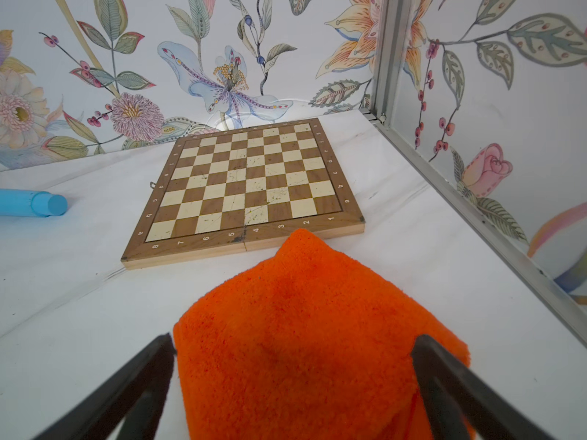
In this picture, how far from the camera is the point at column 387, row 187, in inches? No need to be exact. That's 12 in.
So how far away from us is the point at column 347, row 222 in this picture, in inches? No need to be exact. 10 in.
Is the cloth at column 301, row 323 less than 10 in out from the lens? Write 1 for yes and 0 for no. 1
